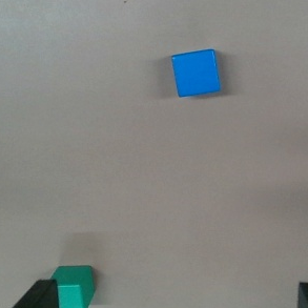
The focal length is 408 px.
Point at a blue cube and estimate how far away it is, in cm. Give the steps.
Position in the image: (196, 73)
Edges: (173, 77), (220, 69)
Apparent size = √((220 − 173)² + (77 − 69)²) = 48 px
Actual size ≈ 5.5 cm
Depth = focal length × actual size / apparent size = 408 × 5.5 / 48 = 46.8 cm
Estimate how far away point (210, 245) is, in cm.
58.5
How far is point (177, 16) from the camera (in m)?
0.505
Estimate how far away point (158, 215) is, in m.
0.573
